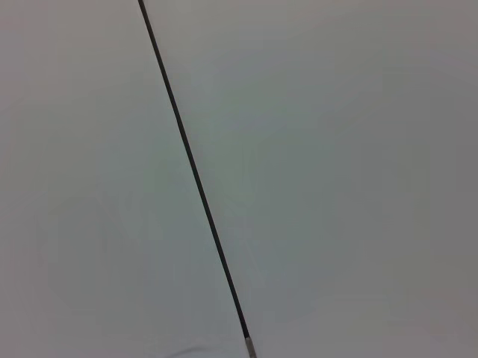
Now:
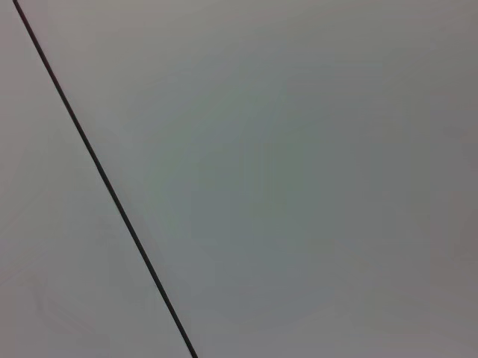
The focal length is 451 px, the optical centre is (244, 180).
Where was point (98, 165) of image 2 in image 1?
[178, 118]
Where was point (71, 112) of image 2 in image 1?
[159, 60]
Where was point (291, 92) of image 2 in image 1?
[389, 70]
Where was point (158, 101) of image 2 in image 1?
[246, 60]
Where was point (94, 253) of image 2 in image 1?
[161, 203]
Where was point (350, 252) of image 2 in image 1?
[422, 250]
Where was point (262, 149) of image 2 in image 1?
[346, 127]
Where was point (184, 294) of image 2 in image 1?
[242, 260]
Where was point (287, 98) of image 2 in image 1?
[383, 75]
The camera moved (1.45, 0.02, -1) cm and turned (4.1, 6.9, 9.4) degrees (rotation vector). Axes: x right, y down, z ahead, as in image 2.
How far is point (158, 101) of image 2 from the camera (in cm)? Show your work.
In image 1: (246, 60)
Lens distortion: small
Without the rotation = (246, 60) rotated by (-4.1, -6.9, -9.4) degrees = (175, 99)
Shift in x = 175 - 158 = 17 px
Pixels from centre = 175 - 244 = -69 px
Depth = (focal length * move right - pixels from centre * move ahead) / shift = (451 * 1.45 - (-69) * (-1)) / 17 = (653.95 - 69) / 17 = 584.95 / 17 = 34.4 cm
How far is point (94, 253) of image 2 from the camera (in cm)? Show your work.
In image 1: (161, 203)
Lens distortion: small
Without the rotation = (161, 203) rotated by (-4.1, -6.9, -9.4) degrees = (110, 255)
Shift in x = 110 - 94 = 16 px
Pixels from centre = 110 - 244 = -134 px
Depth = (focal length * move right - pixels from centre * move ahead) / shift = (451 * 1.45 - (-134) * (-1)) / 16 = (653.95 - 134) / 16 = 519.95 / 16 = 32.5 cm
